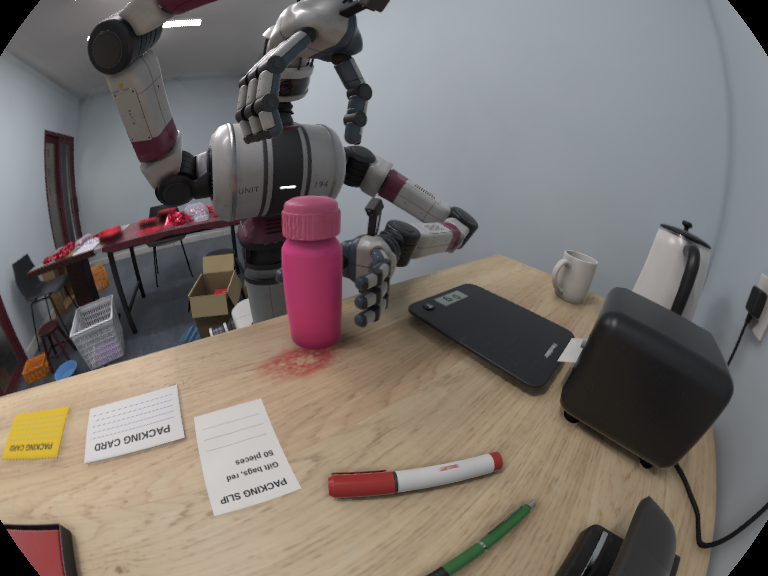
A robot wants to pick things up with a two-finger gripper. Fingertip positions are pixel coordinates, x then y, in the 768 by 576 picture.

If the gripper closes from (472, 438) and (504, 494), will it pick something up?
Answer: No

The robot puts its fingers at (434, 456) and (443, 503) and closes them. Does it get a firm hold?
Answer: Yes

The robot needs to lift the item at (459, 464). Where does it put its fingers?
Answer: [[413, 461], [424, 503]]

